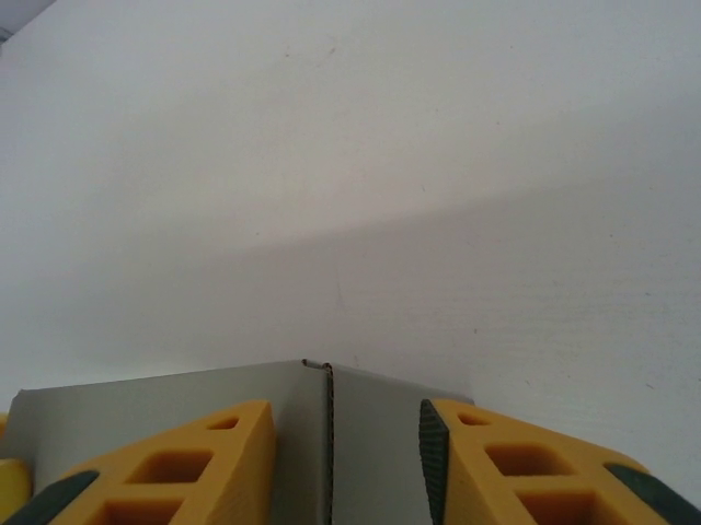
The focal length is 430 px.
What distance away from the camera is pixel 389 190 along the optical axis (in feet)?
0.689

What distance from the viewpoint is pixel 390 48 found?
0.229m

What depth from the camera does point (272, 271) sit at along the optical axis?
0.781ft

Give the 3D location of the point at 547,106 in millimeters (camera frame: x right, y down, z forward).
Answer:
(82, -66, 179)

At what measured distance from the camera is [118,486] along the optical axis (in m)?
0.061

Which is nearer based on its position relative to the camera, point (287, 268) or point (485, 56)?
point (485, 56)

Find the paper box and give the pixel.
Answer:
[372,438]

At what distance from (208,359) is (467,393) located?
0.496 ft

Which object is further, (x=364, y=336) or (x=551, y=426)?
(x=364, y=336)

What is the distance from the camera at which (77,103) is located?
1.371ft

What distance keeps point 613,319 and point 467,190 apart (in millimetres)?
77

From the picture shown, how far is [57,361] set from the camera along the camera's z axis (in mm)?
334

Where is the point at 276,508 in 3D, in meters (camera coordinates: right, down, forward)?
(-0.016, 0.050, 0.087)

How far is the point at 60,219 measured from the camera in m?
0.382

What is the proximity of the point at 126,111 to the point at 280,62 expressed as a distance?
173 mm

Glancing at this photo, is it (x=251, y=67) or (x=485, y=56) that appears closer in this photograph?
(x=485, y=56)

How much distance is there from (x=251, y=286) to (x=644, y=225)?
7.41 inches

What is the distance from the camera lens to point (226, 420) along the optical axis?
8.3cm
